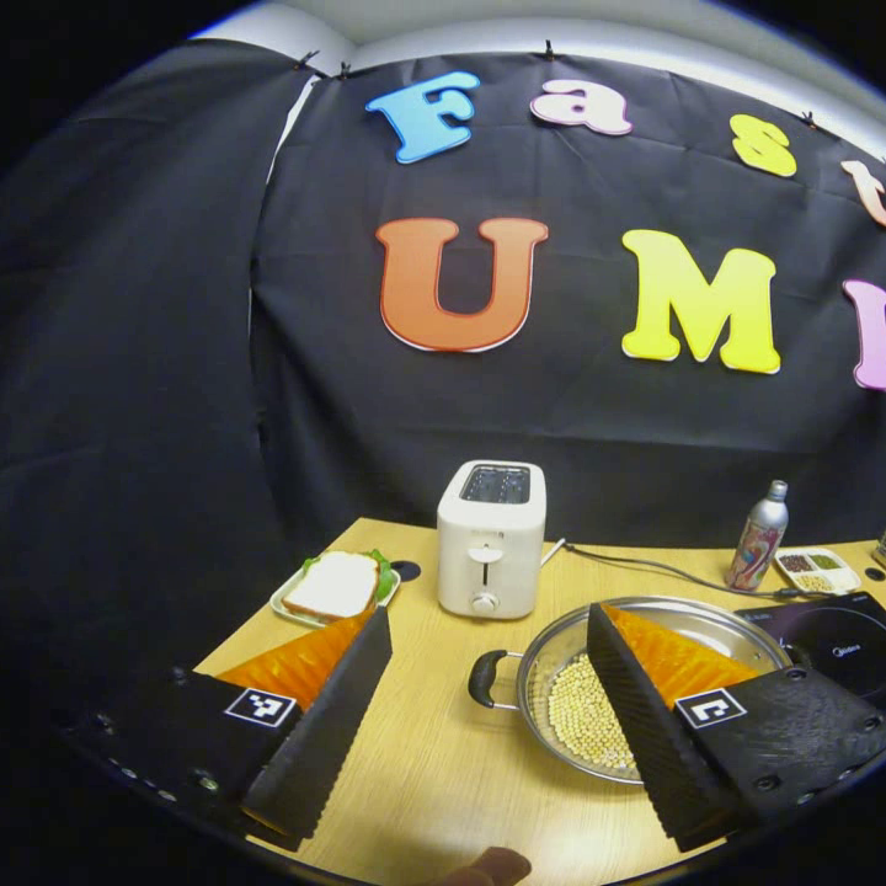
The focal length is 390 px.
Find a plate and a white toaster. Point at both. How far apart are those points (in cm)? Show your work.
Plate: at (281, 607), depth ≈ 35.9 cm
White toaster: at (494, 500), depth ≈ 42.1 cm
Difference in the image plane ≈ 27.6 cm
Depth difference = 42.1 − 35.9 = 6.2 cm
Straight-line distance = √(difference in the image plane² + depth difference²) = √(27.6² + 6.2²) = 28.3 cm
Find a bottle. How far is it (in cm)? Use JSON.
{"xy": [767, 518], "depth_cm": 42.4}
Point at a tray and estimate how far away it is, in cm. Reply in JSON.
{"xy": [816, 570], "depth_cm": 45.7}
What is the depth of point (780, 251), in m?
0.540
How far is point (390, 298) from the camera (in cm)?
59.5
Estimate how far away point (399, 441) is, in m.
0.659
